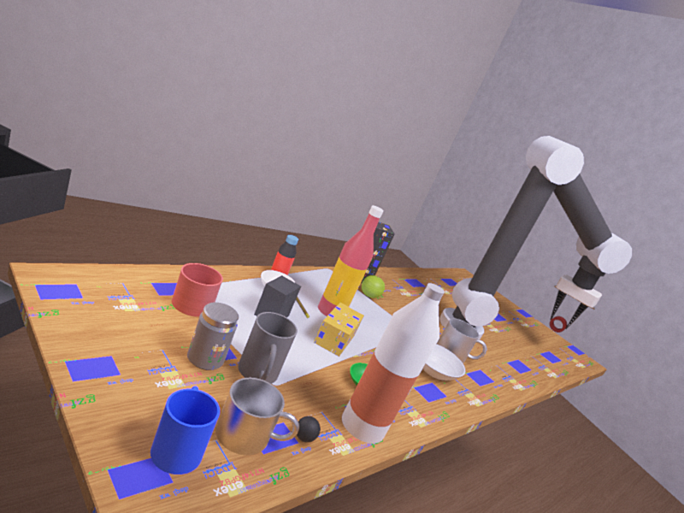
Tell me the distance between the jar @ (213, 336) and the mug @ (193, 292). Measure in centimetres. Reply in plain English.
Around 17.6 cm.

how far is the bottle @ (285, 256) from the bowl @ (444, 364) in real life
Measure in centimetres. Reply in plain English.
roughly 49.3 cm

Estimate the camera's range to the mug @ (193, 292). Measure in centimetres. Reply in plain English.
Looks like 101.7 cm.

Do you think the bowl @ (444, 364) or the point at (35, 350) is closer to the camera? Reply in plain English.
the point at (35, 350)

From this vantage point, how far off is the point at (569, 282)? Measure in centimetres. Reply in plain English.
It's roughly 150.6 cm from the lens.

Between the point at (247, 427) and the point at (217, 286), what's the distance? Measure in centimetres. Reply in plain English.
Approximately 36.9 cm.

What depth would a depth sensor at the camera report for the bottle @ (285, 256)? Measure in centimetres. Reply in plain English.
The camera is 130.8 cm from the bottle @ (285, 256).

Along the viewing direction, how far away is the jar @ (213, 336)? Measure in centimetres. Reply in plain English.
87.4 cm or so.

